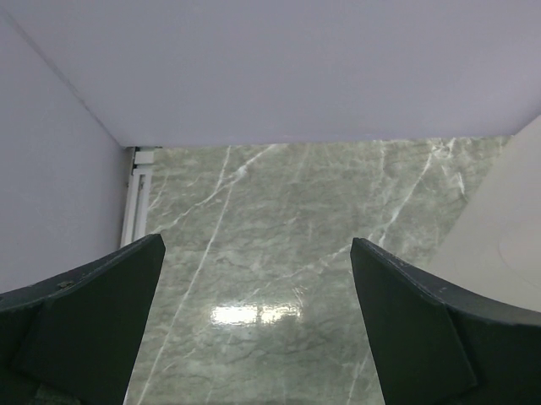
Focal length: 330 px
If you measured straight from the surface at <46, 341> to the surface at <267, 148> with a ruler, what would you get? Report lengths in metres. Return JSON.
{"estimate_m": 0.438}
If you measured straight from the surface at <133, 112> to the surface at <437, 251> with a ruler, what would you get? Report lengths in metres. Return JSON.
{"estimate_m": 0.443}
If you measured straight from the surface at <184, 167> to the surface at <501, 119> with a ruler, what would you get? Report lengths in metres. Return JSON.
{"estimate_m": 0.450}
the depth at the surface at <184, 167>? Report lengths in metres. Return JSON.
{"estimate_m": 0.488}
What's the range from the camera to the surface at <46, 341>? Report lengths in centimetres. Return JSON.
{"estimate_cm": 7.2}
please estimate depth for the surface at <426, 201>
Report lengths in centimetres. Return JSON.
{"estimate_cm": 45.4}
